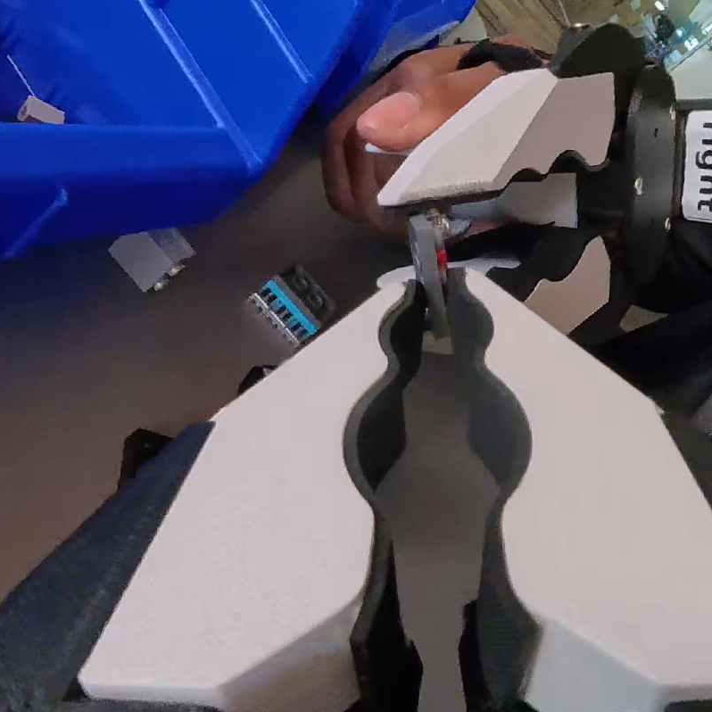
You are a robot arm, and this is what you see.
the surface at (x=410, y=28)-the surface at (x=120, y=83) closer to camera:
the surface at (x=120, y=83)
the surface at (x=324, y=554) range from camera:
78 mm
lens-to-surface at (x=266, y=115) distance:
195 mm
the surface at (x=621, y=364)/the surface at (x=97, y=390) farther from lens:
the surface at (x=621, y=364)
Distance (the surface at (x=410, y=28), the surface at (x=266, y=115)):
196 mm
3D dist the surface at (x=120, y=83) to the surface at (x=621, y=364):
315 mm
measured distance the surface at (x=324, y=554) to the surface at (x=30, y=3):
208 mm
